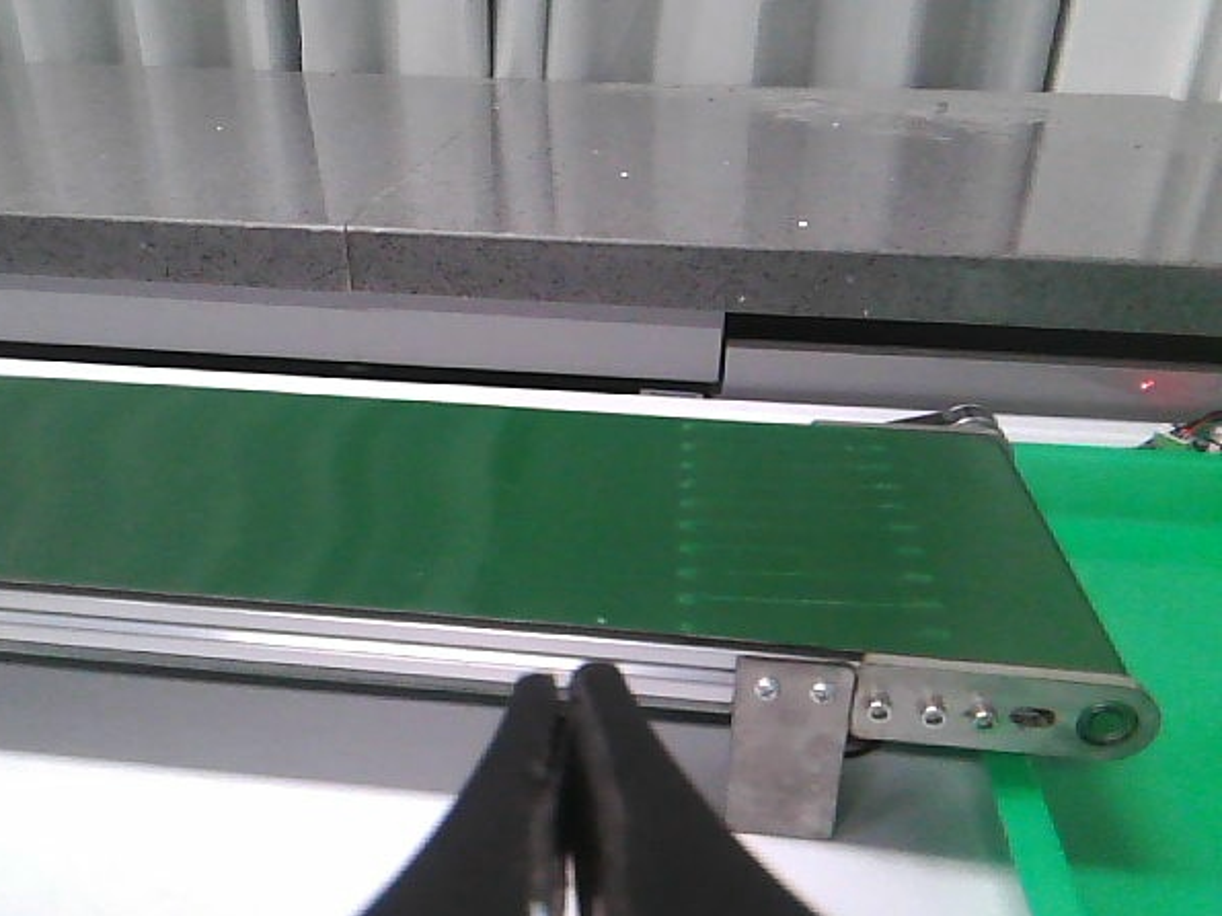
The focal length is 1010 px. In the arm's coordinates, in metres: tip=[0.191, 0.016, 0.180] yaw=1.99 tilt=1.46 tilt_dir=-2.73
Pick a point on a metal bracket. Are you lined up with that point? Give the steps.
Metal bracket: pixel (791, 703)
Spot straight below the gripper: below the image
Error right in the image ~ 0.069 m
Error up in the image ~ 0.147 m
Image right, in the arm's axes = (cos(yaw), sin(yaw)) = (cos(1.99), sin(1.99)) = (-0.407, 0.913)
Image up, in the arm's axes = (-sin(yaw), cos(yaw)) = (-0.913, -0.407)
Move = error right * image right + error up * image up = 0.069 * (-0.407, 0.913) + 0.147 * (-0.913, -0.407) = (-0.162, 0.003) m
New position = tip + move = (0.191, 0.016) + (-0.162, 0.003) = (0.029, 0.019) m
Length of the move = sqrt((-0.162)**2 + 0.003**2) = 0.162 m
Lined up (within 0.02 m)? 0.162 >= 0.02, so no
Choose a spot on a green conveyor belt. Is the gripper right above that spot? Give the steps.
Green conveyor belt: pixel (863, 539)
Spot straight below the gripper: below the image
Error right in the image ~ 0.104 m
Error up in the image ~ 0.212 m
Image right, in the arm's axes = (cos(yaw), sin(yaw)) = (cos(1.99), sin(1.99)) = (-0.407, 0.913)
Image up, in the arm's axes = (-sin(yaw), cos(yaw)) = (-0.913, -0.407)
Move = error right * image right + error up * image up = 0.104 * (-0.407, 0.913) + 0.212 * (-0.913, -0.407) = (-0.236, 0.009) m
New position = tip + move = (0.191, 0.016) + (-0.236, 0.009) = (-0.045, 0.025) m
Length of the move = sqrt((-0.236)**2 + 0.009**2) = 0.236 m
Lined up (within 0.02 m)? 0.236 >= 0.02, so no
